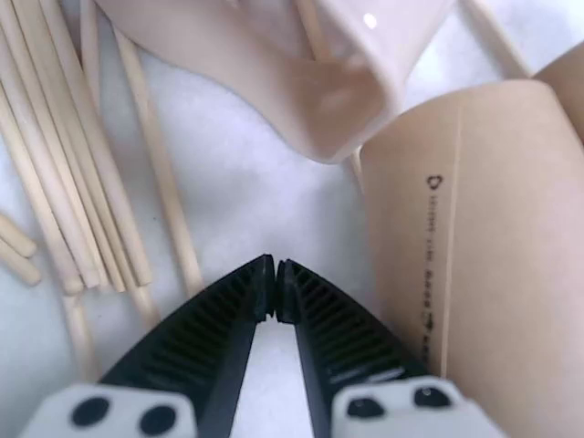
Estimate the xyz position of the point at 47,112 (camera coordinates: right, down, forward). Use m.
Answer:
(-0.080, -0.034, 0.132)

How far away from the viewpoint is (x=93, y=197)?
13.2 centimetres

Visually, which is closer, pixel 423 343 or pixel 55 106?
pixel 423 343

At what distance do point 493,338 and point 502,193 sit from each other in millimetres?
31

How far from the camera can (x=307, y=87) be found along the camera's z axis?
0.15 metres

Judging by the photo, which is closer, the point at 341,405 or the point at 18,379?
the point at 341,405

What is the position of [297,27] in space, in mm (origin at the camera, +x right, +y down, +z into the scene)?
(-1, -69, 149)

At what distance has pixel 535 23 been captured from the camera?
15.6 cm

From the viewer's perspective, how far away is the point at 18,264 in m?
0.13

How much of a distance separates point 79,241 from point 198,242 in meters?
0.04

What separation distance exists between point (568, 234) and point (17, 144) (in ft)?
0.51

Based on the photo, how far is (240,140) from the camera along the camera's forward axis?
5.72 inches

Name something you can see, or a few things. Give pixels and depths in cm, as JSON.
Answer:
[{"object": "cup", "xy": [474, 228], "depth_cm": 9.3}]

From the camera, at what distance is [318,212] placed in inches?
5.66

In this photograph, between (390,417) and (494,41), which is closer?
(390,417)

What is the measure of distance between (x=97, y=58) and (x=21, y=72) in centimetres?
2.3

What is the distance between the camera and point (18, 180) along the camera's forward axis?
0.13 meters

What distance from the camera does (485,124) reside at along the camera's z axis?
9.5 centimetres
